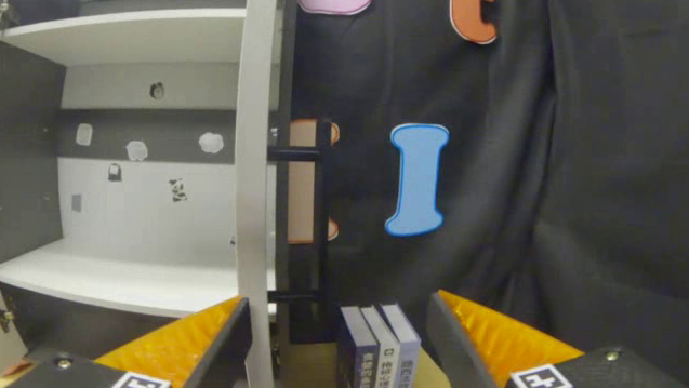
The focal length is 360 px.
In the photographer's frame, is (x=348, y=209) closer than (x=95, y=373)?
No

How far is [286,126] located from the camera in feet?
1.262

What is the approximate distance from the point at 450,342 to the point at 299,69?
2.285 feet

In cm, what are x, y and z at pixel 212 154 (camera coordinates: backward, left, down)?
(-65.1, 26.2, -8.6)

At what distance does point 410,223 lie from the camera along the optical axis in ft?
2.648

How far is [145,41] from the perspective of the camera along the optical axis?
0.451m

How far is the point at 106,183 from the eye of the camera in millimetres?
605

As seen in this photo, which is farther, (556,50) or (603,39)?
(556,50)

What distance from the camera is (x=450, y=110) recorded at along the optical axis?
75.8cm

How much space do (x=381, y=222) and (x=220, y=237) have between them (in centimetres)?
36.3

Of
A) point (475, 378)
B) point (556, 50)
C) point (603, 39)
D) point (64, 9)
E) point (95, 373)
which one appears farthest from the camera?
point (556, 50)

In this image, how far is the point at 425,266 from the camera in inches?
32.98

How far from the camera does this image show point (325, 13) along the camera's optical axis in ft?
2.276

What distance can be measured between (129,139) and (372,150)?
525mm

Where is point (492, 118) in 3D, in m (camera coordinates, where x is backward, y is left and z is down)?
(-0.762, -0.357, -0.198)

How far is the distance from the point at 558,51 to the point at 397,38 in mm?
449

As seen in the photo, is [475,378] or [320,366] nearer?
[475,378]

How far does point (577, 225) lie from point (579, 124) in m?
0.271

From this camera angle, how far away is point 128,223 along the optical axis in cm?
63.0

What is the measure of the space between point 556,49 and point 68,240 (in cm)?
131.5

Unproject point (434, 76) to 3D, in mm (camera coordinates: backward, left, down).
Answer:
(-745, -212, -306)

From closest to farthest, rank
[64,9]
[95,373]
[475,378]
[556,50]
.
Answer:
1. [95,373]
2. [475,378]
3. [64,9]
4. [556,50]

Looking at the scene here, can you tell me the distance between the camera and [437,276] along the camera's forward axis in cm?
83.3
